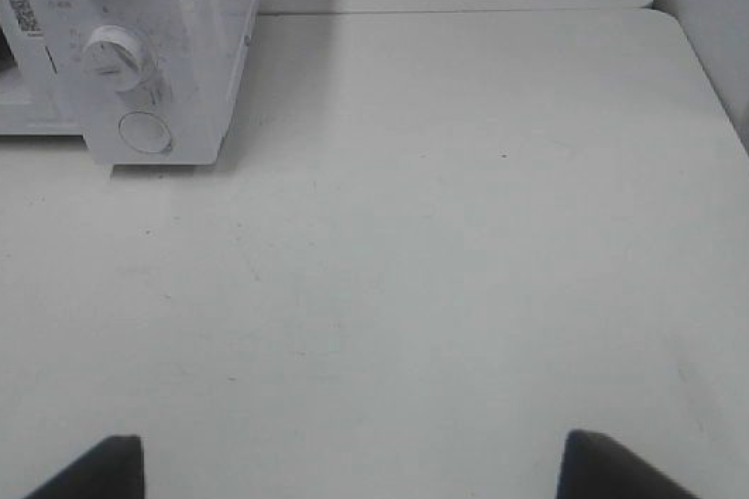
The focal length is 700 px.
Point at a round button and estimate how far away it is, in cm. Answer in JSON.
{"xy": [143, 131], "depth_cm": 50.5}
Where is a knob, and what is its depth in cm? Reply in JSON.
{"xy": [114, 54], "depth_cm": 43.8}
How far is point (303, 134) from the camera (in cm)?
57.3
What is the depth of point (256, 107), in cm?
59.9
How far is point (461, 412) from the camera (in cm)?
40.5
